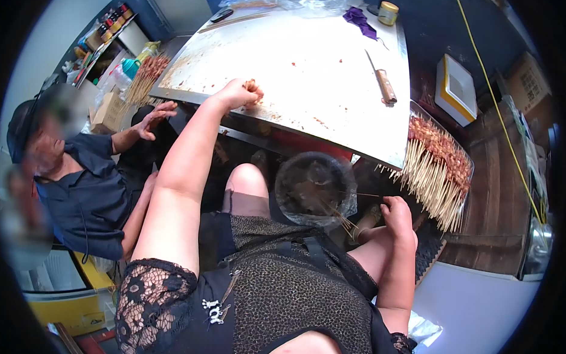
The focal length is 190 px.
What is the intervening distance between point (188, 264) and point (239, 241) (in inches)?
10.24

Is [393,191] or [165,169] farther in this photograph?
[393,191]

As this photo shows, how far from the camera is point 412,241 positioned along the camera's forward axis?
0.34 m

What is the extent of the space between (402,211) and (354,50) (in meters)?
0.50

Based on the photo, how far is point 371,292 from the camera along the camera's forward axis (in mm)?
384

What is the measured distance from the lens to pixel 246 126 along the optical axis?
1.03m

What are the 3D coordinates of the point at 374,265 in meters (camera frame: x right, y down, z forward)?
(0.242, 0.235, 0.407)

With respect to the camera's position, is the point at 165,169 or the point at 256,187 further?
the point at 256,187

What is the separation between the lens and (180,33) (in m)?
1.29

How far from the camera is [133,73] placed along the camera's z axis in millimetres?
1033

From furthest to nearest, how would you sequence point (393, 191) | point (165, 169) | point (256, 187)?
1. point (393, 191)
2. point (256, 187)
3. point (165, 169)

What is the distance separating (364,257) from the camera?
0.44 metres

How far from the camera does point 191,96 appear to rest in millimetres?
483

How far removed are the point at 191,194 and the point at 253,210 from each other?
204mm

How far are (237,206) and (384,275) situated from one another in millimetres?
417

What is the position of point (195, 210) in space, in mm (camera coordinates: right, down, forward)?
(-151, 58, 292)

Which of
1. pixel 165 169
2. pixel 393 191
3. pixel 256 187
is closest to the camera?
pixel 165 169

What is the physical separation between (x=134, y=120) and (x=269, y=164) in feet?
2.21

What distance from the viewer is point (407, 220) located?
37.3 cm

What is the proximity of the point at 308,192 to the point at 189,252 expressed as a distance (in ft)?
1.83

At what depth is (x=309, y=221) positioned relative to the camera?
0.62 m

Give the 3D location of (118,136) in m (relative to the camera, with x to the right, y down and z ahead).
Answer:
(-0.623, -0.145, 0.482)
